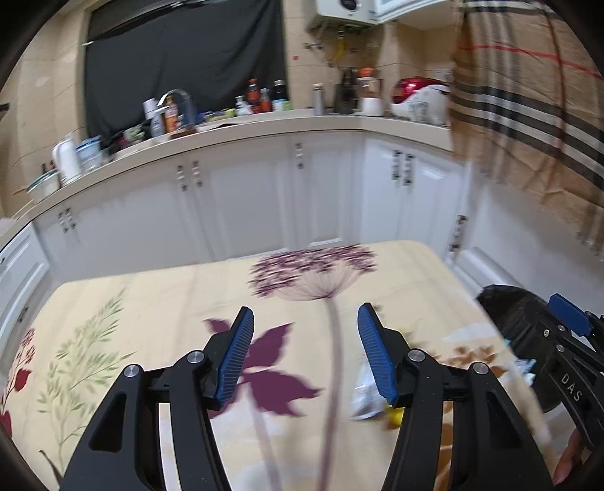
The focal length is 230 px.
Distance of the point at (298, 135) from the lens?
0.882 meters
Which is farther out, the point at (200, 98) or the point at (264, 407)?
the point at (200, 98)
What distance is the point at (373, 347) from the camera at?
0.092 meters
